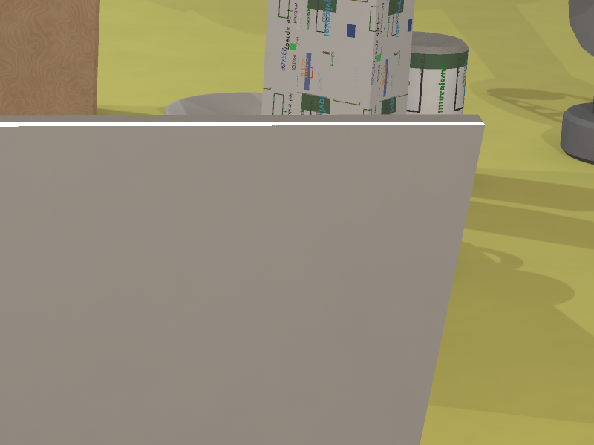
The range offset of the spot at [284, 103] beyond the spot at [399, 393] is 23.6 in.
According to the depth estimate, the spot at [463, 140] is 31.8 in from the camera.
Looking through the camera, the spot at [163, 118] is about 30.4 in away.
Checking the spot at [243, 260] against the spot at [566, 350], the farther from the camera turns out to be the spot at [566, 350].
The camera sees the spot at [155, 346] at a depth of 32.4 in.
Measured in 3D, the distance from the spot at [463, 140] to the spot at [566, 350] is 15.5 in.
